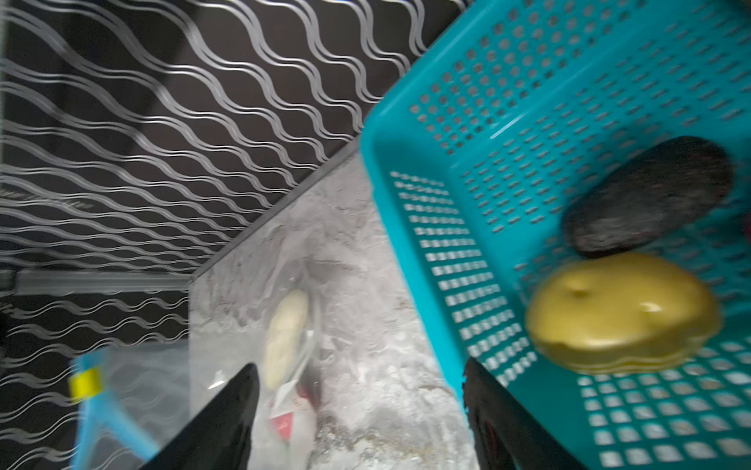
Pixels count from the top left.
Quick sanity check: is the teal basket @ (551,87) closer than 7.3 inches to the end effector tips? No
